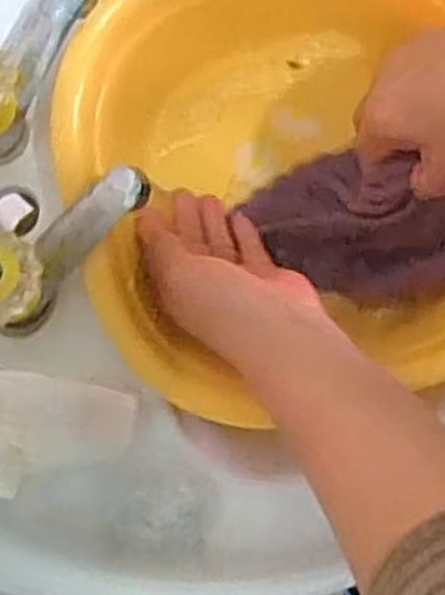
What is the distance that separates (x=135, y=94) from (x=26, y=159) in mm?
86

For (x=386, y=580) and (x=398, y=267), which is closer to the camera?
(x=386, y=580)

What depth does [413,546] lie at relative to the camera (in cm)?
32.0

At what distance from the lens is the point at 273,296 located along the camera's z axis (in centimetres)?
43.6

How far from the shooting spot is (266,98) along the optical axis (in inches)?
22.84

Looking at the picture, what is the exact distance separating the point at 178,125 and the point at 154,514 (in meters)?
0.256

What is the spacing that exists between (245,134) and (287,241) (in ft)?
0.297

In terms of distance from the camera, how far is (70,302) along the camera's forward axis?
1.703ft

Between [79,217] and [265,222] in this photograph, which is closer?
[79,217]

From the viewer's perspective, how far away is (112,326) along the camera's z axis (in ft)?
1.549

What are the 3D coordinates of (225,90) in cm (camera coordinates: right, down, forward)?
(0.2, -13.9, 56.8)

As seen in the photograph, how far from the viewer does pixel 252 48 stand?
1.802ft

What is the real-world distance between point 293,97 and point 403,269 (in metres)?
0.139

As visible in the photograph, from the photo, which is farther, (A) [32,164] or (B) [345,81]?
(B) [345,81]

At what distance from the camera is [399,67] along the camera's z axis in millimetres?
418

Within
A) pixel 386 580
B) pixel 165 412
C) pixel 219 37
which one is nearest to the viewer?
pixel 386 580

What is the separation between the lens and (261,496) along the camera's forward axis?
1.542ft

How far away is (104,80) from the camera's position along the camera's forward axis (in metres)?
0.525

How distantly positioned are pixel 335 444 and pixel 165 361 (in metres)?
0.134

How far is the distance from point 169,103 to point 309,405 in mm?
256

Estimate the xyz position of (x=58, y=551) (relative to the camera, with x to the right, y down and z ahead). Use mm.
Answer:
(-83, 129, 442)

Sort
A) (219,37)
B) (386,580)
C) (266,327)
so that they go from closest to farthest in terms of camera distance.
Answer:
1. (386,580)
2. (266,327)
3. (219,37)

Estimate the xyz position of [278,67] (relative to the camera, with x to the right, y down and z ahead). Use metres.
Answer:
(0.038, -0.155, 0.566)
